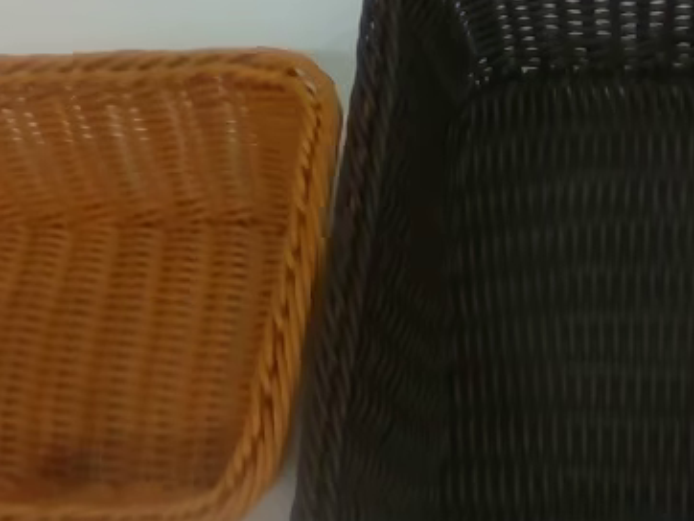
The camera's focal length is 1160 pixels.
Query: is the spot at pixel x=265, y=370 closer than 0.6 meters to the camera
Write 1 for yes and 0 for no.
Result: 1
Query: What's the straight distance from the spot at pixel x=376, y=372 over to the spot at pixel x=361, y=167?
Result: approx. 0.076 meters
Query: What is the distance between the camera and the spot at pixel x=662, y=414?
Result: approx. 0.452 meters
Query: What's the range from the camera to the spot at pixel x=361, y=167?
Result: approx. 0.431 meters
Query: For the spot at pixel x=361, y=272 and the spot at pixel x=670, y=2, which is farther from the camera?
Result: the spot at pixel x=670, y=2
Query: In three-dimensional space, how far apart are the spot at pixel x=418, y=491 and the spot at pixel x=361, y=272?
Result: approx. 0.092 meters
Query: Roughly how far is the spot at pixel x=662, y=414 from the spot at pixel x=265, y=370 in the actual scene?
Result: approx. 0.159 meters
Query: What depth would a depth sensor at the camera report for the spot at pixel x=376, y=372?
Result: approx. 0.416 meters
